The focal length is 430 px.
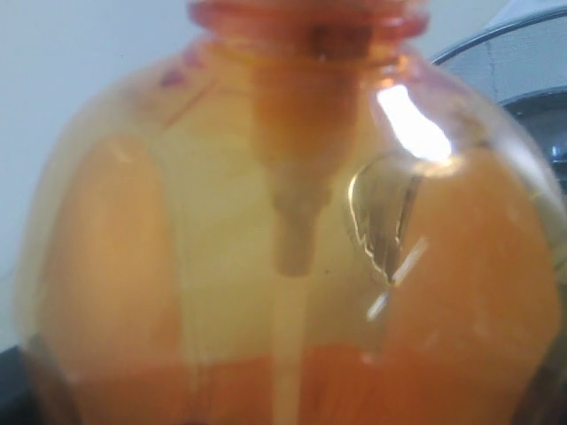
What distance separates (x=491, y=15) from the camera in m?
0.423

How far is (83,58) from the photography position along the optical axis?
0.444 meters

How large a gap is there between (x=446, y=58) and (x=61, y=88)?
37.0cm

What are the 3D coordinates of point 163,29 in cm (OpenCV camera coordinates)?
(-12.7, -17.5, 47.1)

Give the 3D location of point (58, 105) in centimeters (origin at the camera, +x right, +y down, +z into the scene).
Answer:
(-22.8, -8.9, 45.0)

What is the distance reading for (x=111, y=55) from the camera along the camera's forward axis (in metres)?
0.456

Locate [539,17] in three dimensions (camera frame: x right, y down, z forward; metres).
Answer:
(0.141, -0.097, 0.242)

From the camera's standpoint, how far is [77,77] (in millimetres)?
448

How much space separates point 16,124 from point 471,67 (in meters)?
0.414

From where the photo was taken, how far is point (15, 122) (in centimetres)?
43.5

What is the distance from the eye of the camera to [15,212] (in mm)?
465

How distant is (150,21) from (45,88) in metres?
0.125

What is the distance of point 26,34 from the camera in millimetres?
410

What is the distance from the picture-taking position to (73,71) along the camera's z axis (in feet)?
1.459

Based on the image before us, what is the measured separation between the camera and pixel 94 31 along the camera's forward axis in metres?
0.439
